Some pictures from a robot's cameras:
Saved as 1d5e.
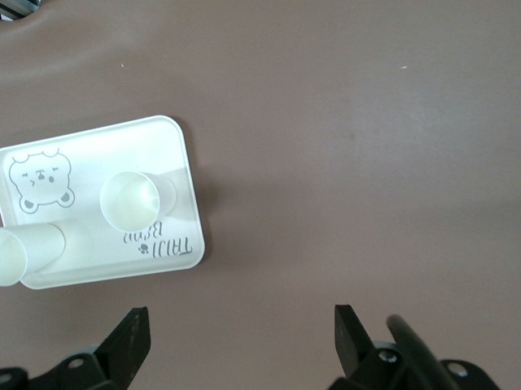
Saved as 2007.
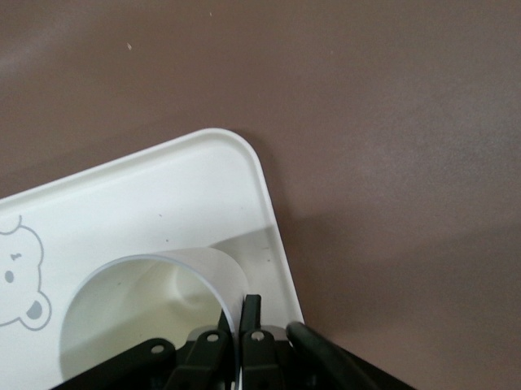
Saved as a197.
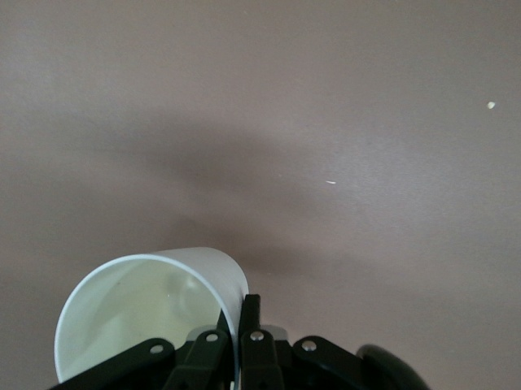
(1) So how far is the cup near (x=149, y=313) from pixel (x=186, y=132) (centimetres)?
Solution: 13.2 centimeters
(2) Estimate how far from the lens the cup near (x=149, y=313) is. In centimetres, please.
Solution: 18.9 centimeters
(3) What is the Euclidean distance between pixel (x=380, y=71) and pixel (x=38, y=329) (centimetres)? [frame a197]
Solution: 34.9 centimeters
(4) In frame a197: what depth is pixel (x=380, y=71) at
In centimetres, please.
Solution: 22.9 centimeters
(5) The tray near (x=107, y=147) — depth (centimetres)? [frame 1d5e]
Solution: 45.7 centimeters
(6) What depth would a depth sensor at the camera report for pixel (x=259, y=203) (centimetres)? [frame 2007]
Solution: 20.7 centimeters
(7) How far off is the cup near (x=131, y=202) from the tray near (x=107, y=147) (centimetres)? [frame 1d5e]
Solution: 8.9 centimeters
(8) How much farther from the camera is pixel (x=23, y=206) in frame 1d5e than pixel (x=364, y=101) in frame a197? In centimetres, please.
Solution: 25.2 centimeters
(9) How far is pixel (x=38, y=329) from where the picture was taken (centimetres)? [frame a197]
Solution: 26.8 centimeters
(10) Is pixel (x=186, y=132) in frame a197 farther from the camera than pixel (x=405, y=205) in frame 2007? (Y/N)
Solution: Y
